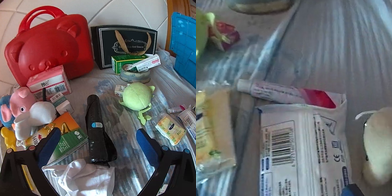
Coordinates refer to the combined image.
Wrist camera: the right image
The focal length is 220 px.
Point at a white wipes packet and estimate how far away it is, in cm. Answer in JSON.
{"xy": [298, 168], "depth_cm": 14.2}
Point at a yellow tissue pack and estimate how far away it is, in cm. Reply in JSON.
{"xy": [202, 132], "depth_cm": 16.3}
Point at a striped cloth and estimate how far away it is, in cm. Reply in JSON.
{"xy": [344, 54], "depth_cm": 20.8}
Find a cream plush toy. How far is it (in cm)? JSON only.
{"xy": [391, 147], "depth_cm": 11.7}
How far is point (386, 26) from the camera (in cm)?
22.3
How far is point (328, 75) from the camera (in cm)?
19.8
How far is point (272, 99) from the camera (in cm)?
18.6
